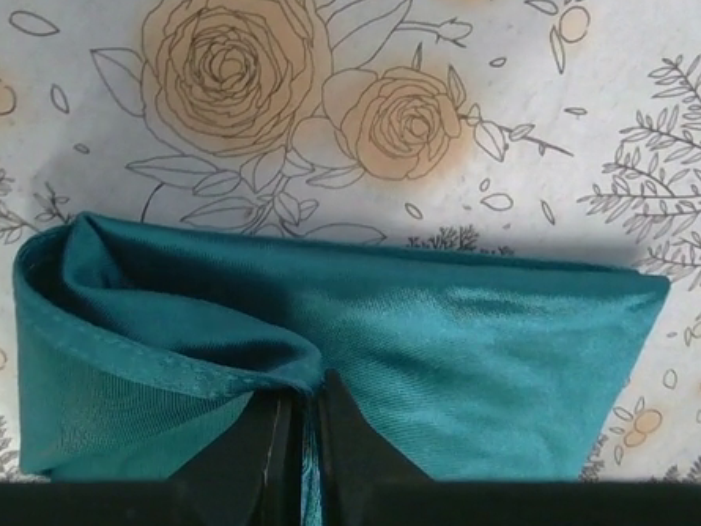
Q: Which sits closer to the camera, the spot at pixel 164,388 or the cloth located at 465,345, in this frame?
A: The closer one is the spot at pixel 164,388.
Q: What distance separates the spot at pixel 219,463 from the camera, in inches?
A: The spot at pixel 219,463 sits about 3.4 in away.
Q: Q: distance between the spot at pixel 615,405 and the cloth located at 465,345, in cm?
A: That's roughly 7.7 cm.
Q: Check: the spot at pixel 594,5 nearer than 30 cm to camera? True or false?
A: true
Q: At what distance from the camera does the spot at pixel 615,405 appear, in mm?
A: Somewhere near 223 mm.
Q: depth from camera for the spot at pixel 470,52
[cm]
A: Depth: 15.4 cm.
